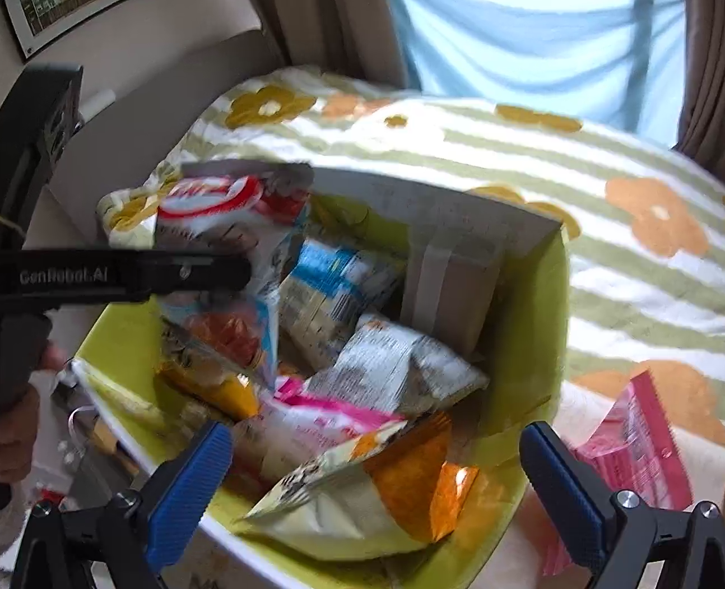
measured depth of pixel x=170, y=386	26 centimetres
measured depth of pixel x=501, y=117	85 centimetres
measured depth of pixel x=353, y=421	18 centimetres
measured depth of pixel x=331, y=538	12 centimetres
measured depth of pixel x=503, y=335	24 centimetres
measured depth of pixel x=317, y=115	102 centimetres
